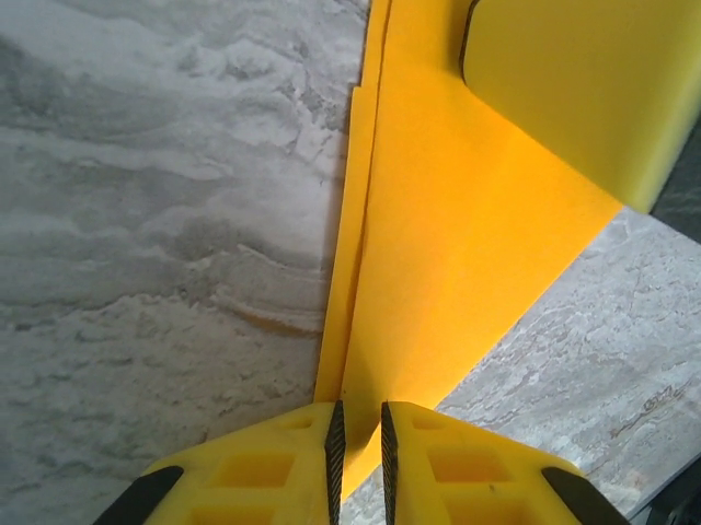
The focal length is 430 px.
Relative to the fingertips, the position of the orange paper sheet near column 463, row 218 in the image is higher.
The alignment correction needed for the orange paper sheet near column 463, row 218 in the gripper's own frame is 2.2 centimetres right and 4.0 centimetres up.
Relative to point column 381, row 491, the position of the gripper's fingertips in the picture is higher.
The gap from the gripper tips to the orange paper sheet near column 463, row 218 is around 5.0 centimetres.
